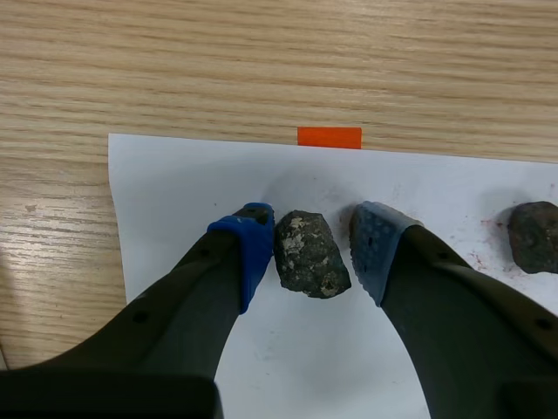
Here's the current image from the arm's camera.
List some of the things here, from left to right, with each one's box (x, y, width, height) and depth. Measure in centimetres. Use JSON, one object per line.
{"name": "white paper sheet", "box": [109, 134, 449, 285], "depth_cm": 13.9}
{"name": "orange paper strip", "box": [297, 127, 65, 22], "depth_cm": 10.7}

